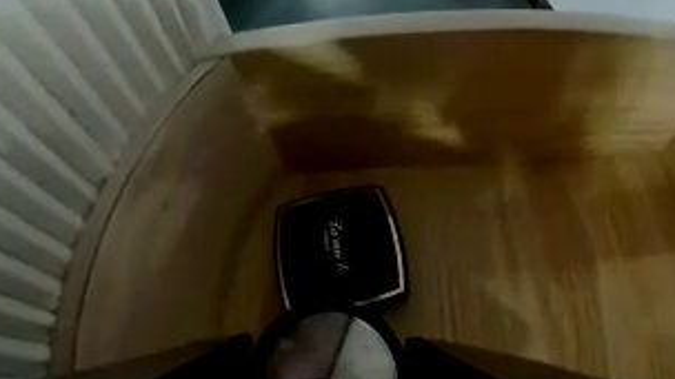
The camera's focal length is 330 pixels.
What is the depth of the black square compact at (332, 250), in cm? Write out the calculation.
True span: about 6.6 cm
Edge pixels: (275, 258), (400, 242)
Span in the image = sqrt((400 - 275)^2 + (258 - 242)^2) = 126 px
Depth = focal length * true span / span in the image = 330 * 6.6 / 126 = 17.3 cm
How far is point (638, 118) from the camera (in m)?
0.15
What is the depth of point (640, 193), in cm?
16.9
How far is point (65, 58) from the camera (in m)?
0.09
